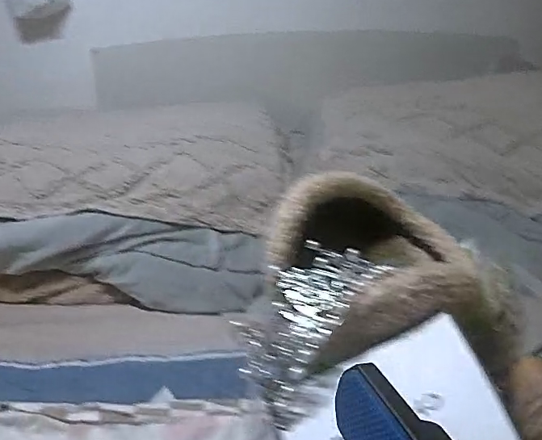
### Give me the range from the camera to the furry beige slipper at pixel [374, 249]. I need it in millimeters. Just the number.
394

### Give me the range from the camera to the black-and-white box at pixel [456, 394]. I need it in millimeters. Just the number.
227

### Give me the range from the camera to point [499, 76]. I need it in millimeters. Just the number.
1048

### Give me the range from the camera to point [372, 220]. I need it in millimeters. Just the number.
388

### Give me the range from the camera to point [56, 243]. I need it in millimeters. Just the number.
765

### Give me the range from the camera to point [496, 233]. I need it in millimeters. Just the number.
826

